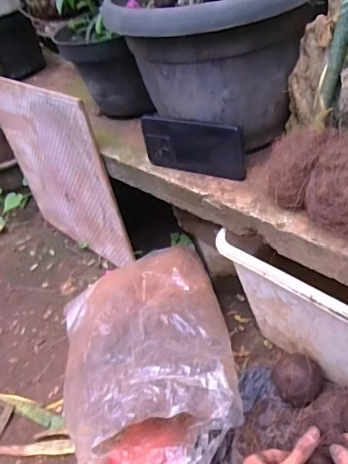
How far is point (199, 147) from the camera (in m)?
0.630
